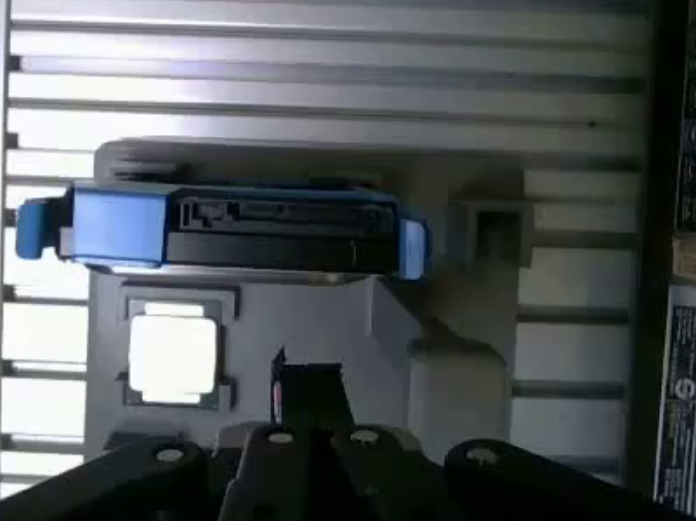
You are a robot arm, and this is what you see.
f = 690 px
Question: will need to grip the disk at (x=228, y=231), how wide is it
In millimeters, please. No need to be exact.
Answer: roughly 24 mm

Question: Estimate the distance between the camera and the disk at (x=228, y=231). In millimeters, please. No need to be exact.
Answer: roughly 196 mm

Question: Longest side of the disk at (x=228, y=231) — how long? In millimeters, please. No need to be exact.
Answer: roughly 107 mm

